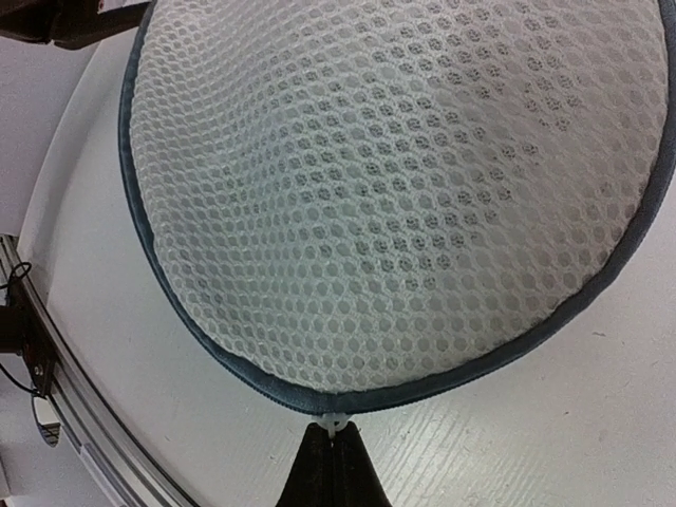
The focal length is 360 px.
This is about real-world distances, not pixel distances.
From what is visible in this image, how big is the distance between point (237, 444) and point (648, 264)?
0.909 feet

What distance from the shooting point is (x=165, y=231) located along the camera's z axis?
115 mm

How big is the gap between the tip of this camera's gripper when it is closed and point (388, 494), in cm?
12.7

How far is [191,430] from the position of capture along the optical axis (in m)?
0.24

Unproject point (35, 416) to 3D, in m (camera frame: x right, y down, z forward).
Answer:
(-0.394, 0.217, 0.339)

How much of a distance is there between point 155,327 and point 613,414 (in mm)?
319

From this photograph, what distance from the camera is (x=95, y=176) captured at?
34.6cm

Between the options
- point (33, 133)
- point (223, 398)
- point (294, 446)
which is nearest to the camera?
point (294, 446)

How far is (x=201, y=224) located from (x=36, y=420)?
47.6cm

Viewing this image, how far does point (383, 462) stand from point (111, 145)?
0.40 metres

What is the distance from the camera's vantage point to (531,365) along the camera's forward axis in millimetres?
160

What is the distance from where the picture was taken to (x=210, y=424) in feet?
0.77

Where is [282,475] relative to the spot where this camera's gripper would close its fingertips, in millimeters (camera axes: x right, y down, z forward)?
(-32, 94, 112)

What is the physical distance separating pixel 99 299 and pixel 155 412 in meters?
0.13

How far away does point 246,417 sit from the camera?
0.732 feet

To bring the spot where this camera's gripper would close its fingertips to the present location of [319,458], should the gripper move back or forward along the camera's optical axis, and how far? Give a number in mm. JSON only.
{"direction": "back", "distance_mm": 22}

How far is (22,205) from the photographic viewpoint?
1.438ft

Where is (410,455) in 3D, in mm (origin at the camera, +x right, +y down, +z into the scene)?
(44, 112, 178)

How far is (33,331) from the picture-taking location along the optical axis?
1.123ft

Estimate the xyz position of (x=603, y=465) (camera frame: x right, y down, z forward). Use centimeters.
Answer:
(14.6, 11.3, 13.3)

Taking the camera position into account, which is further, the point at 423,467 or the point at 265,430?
the point at 265,430

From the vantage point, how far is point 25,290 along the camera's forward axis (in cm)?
38.6

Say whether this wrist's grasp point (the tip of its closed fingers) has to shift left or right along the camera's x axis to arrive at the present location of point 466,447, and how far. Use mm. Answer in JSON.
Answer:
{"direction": "right", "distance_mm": 72}

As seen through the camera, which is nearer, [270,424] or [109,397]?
[270,424]

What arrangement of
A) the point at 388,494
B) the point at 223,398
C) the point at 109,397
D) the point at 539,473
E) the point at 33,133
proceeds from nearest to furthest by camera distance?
the point at 539,473
the point at 388,494
the point at 223,398
the point at 109,397
the point at 33,133

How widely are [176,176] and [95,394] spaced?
305 mm

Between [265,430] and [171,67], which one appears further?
[265,430]
